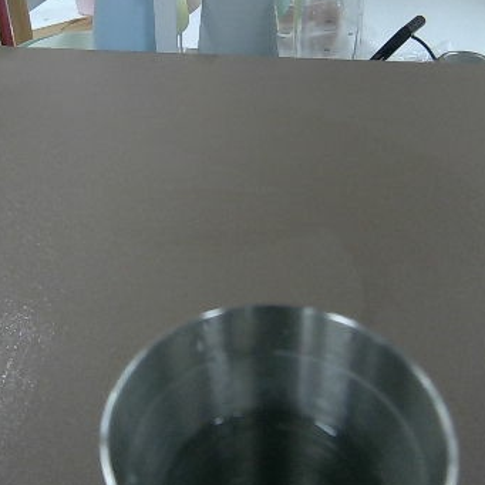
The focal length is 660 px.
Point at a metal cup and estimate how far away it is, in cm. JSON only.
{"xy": [260, 408], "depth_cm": 11.5}
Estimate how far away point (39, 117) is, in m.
0.453
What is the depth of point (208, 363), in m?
0.111
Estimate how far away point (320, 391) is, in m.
0.111
